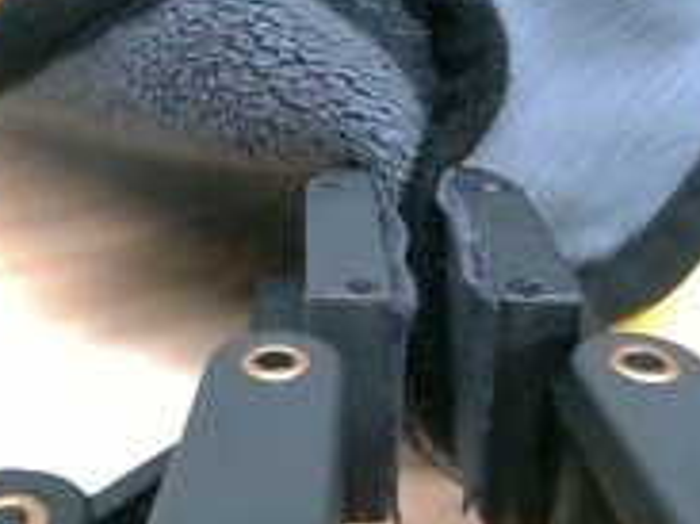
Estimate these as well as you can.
1. Where along the depth axis is the spot at pixel (x=598, y=246), counting from the camera?
The spot at pixel (x=598, y=246) sits about 11 cm away.
2. For this image, determine the depth of the spot at pixel (x=606, y=483).
Depth: 7 cm.
3. Find the cloth. Give the pixel, then the depth in centimeters.
(x=587, y=13), 14 cm
